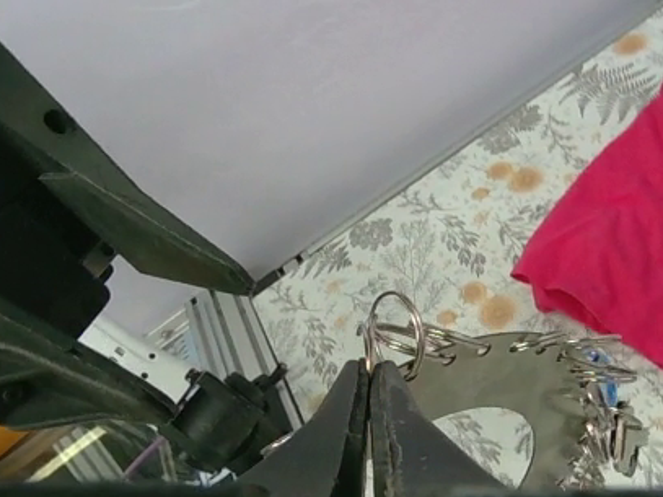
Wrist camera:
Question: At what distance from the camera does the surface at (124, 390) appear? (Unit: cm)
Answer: 17.6 cm

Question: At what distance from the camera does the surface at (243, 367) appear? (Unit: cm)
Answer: 75.9 cm

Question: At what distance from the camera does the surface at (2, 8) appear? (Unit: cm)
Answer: 64.0 cm

